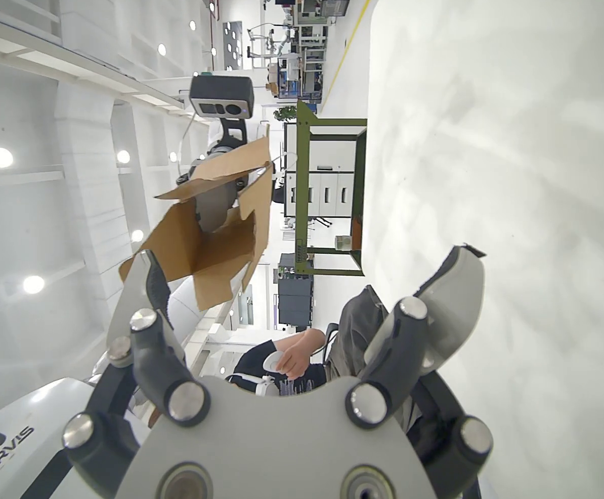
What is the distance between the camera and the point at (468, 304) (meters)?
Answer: 0.08 m
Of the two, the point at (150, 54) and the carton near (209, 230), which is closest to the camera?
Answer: the carton near (209, 230)
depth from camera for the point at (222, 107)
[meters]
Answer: 0.25 m
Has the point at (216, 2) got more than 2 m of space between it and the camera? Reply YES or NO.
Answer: YES
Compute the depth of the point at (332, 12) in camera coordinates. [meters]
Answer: 3.07 m
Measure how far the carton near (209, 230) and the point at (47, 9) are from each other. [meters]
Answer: 5.40 m
